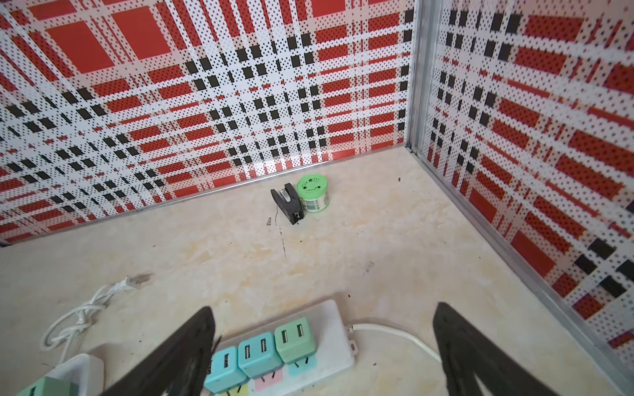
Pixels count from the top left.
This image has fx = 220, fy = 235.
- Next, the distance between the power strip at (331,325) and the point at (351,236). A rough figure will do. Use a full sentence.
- distance from the power strip at (331,325) to the point at (351,236) is roughly 17 cm
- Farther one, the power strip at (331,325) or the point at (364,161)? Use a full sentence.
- In terms of distance to the camera, between the power strip at (331,325) and the point at (364,161) the larger belongs to the point at (364,161).
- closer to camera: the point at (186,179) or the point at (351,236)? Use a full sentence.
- Out of the point at (186,179) and the point at (351,236), closest to the camera is the point at (351,236).
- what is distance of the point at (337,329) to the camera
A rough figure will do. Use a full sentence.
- From where the picture was taken, the point at (337,329) is about 29 cm away.
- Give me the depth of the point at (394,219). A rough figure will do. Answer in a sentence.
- The camera's distance to the point at (394,219) comes out to 43 cm.
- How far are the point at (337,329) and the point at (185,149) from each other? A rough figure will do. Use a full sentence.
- Taking depth into account, the point at (337,329) and the point at (185,149) are 55 cm apart.
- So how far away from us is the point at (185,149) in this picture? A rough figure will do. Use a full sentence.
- Looking through the camera, the point at (185,149) is about 58 cm away.
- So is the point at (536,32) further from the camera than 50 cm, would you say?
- no
